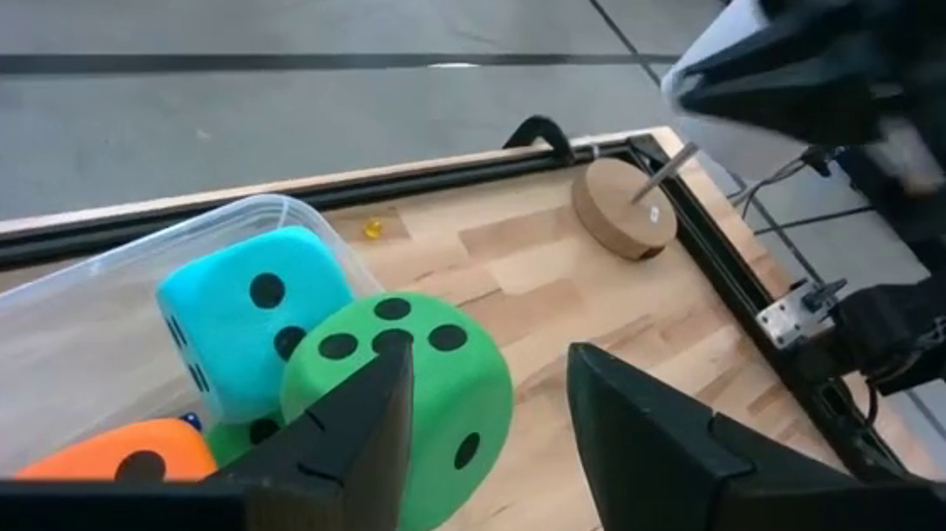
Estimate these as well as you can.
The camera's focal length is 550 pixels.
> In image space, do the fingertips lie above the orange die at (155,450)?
yes
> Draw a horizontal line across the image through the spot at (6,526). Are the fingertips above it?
yes
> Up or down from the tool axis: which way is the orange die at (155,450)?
down
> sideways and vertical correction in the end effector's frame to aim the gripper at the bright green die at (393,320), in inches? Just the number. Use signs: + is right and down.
[-1.3, 2.0]
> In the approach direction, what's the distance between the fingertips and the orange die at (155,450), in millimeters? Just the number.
83
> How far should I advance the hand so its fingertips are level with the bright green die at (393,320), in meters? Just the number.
0.128
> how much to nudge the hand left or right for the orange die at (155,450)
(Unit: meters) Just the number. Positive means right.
-0.126
